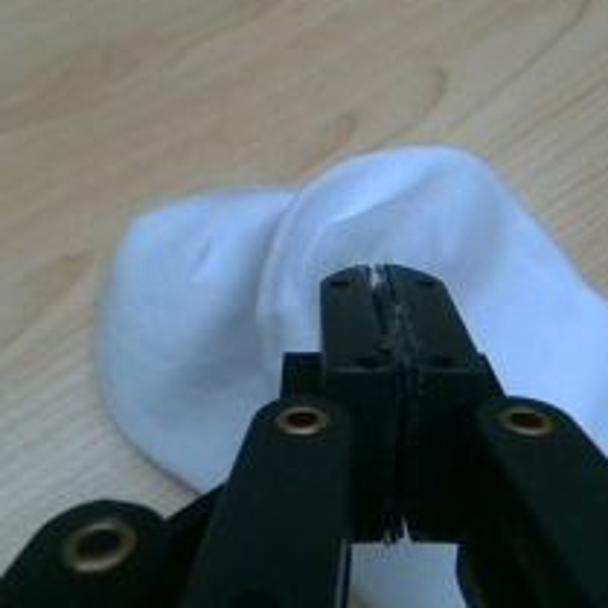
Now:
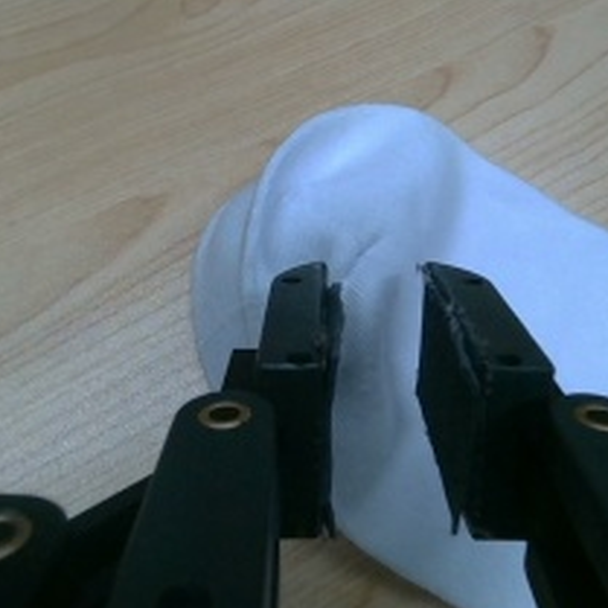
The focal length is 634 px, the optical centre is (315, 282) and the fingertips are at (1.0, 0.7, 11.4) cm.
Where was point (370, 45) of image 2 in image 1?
[280, 95]
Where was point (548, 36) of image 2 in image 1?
[444, 76]
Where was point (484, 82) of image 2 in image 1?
[386, 124]
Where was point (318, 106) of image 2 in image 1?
[231, 157]
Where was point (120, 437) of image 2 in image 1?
[53, 482]
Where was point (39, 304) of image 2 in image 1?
out of view
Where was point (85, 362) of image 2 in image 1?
[18, 414]
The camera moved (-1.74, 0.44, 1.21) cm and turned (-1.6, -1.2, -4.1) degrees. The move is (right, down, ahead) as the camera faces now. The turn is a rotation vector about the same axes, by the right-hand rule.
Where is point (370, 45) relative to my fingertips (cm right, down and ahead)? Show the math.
Match in image 1: (280, 95)
Lens distortion: small
With the camera's turn undone = (280, 95) rotated by (1.6, 1.2, 4.1) degrees = (307, 74)
Disparity in x = 307 − 370 = -63 px
Pixels from centre = 307 − 315 = -8 px
Depth = (focal length × move right − pixels from centre × move ahead) / disparity = (634 × (-1.74) − (-8) × 1.21) / (-63) = (-1103.16 − (-9.68)) / (-63) = -1093.48 / (-63) = 17.4 cm
Right of the camera = (x − centre x) × depth / focal length = (370 − 315) × 17.4 / 634 = 1.5 cm
Down from the camera = (y − centre y) × depth / focal length = (45 − 282) × 17.4 / 634 = -6.5 cm
From the fingertips = (right, down, depth) − fingertips = (1.5, -6.5, 17.4) − (1.0, 0.7, 11.4) = (0.5, -7.2, 6.0) cm
Would closing now pinch that exact spot? no
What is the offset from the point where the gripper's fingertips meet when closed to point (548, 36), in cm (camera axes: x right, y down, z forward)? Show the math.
Match in image 1: (444, 76)
Lens distortion: small
With the camera's turn undone = (444, 76) rotated by (1.6, 1.2, 4.1) degrees = (474, 66)
Disparity in x = 474 − 548 = -74 px
Pixels from centre = 474 − 315 = 159 px
Depth = (focal length × move right − pixels from centre × move ahead) / disparity = (634 × (-1.74) − 159 × 1.21) / (-74) = (-1103.16 − 192.39) / (-74) = -1295.55 / (-74) = 17.5 cm
Right of the camera = (x − centre x) × depth / focal length = (548 − 315) × 17.5 / 634 = 6.4 cm
Down from the camera = (y − centre y) × depth / focal length = (36 − 282) × 17.5 / 634 = -6.8 cm
From the fingertips = (right, down, depth) − fingertips = (6.4, -6.8, 17.5) − (1.0, 0.7, 11.4) = (5.4, -7.5, 6.1) cm
Would closing now pinch that exact spot? no
